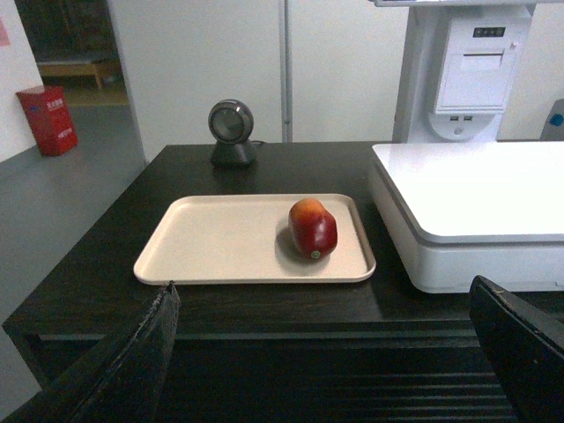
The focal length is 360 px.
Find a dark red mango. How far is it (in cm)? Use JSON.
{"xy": [312, 229], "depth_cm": 43.6}
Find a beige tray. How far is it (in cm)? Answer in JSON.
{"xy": [220, 242], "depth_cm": 50.2}
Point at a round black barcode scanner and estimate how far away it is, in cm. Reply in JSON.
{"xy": [232, 132], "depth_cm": 72.7}
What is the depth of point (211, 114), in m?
0.717
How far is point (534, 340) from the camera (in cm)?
7.6
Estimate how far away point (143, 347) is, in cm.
7.9
